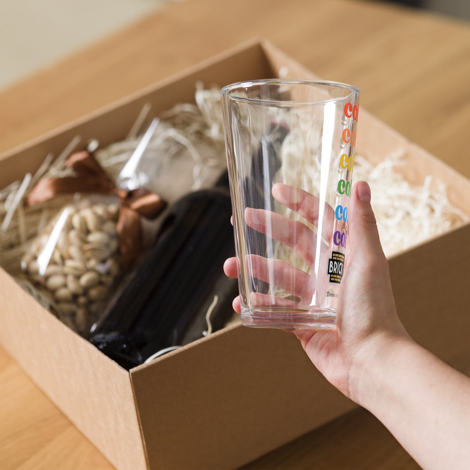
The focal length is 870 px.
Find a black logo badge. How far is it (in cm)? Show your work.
Pixel: (336, 267)
Endpoints: (334, 282), (337, 251)
Span in the image = √((337 − 334)² + (282 − 251)²) = 31 px
Actual span ≈ 1.9 cm
Depth = focal length × actual span ÷ span in the image = 870 × 1.9 ÷ 31 = 53.3 cm
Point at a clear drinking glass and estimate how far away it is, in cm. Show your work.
Pixel: (290, 196)
Endpoints: (290, 81), (290, 327)
Span in the image = 327 − 81 = 246 px
Actual span ≈ 14.6 cm
Depth = focal length × actual span ÷ span in the image = 870 × 14.6 ÷ 246 = 51.6 cm
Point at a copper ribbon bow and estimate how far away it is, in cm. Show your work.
Pixel: (104, 186)
Endpoints: (41, 179), (154, 218)
Span in the image = √((154 − 41)² + (218 − 179)²) = 120 px
Actual span ≈ 10.1 cm
Depth = focal length × actual span ÷ span in the image = 870 × 10.1 ÷ 120 = 73.2 cm
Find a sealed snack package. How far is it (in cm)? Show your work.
Pixel: (88, 236)
Endpoints: (59, 317), (154, 120)
Span in the image = √((154 − 59)² + (317 − 120)²) = 219 px
Actual span ≈ 18.0 cm
Depth = focal length × actual span ÷ span in the image = 870 × 18.0 ÷ 219 = 71.5 cm
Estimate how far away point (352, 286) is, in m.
0.544
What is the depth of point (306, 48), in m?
0.994
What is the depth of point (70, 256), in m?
0.696
